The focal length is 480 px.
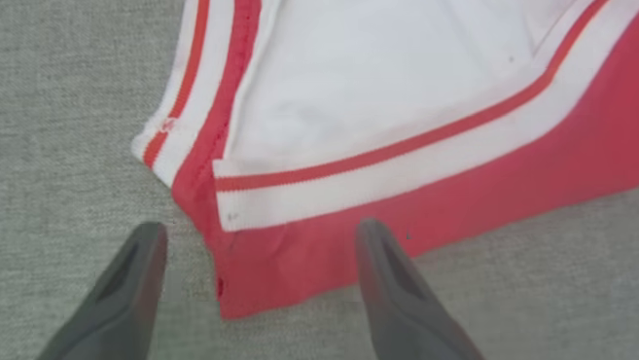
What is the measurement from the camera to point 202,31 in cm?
15.3

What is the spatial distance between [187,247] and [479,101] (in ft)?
0.311

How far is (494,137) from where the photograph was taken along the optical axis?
143 millimetres

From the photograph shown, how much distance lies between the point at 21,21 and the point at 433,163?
13.8cm

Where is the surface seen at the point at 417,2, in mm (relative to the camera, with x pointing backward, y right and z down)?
(-147, 29, -53)

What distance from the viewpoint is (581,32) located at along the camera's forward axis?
0.159 m

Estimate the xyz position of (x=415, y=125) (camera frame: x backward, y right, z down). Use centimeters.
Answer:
(-14.0, 2.7, -1.6)

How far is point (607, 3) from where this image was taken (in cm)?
16.2

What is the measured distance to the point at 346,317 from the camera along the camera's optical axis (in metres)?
0.134

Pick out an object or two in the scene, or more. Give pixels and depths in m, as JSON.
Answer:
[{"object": "garment", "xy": [399, 60], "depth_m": 0.143}]

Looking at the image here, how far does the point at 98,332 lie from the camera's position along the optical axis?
0.072 meters

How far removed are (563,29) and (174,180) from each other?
5.15 inches

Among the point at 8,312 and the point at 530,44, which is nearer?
the point at 8,312

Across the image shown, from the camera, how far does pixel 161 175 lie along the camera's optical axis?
0.442ft

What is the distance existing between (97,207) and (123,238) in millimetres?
12

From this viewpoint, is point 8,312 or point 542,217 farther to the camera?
point 542,217

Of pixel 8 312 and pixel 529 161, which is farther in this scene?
pixel 529 161

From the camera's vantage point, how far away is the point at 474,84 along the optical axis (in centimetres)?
14.6
